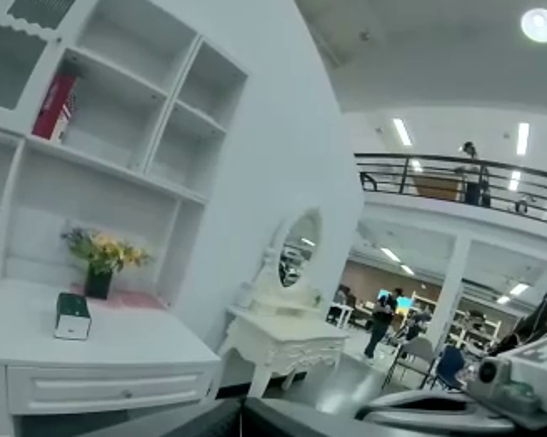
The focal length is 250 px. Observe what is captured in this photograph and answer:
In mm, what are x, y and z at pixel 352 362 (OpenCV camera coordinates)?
(1271, 2127, 3359)

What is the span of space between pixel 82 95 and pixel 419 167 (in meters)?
5.028

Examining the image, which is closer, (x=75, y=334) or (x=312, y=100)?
(x=75, y=334)

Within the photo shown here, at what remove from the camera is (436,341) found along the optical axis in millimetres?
3128

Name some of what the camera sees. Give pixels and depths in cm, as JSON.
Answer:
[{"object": "dark pack", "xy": [74, 317], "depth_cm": 49.5}]

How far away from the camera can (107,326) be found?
64.2 cm

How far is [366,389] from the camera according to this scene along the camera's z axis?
2572 mm

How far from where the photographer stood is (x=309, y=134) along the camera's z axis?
1886mm

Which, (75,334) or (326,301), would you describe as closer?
(75,334)

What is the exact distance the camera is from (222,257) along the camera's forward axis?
141.5cm

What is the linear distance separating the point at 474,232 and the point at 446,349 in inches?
70.18

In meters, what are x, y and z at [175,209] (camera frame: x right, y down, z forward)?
(-0.478, -0.058, 1.204)

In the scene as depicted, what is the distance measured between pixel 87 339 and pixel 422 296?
5.430 m

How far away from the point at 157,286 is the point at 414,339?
360.1cm

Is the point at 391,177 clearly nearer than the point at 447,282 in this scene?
No

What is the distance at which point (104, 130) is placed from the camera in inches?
36.37

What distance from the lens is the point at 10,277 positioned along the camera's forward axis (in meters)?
0.657

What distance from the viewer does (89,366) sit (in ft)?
1.407
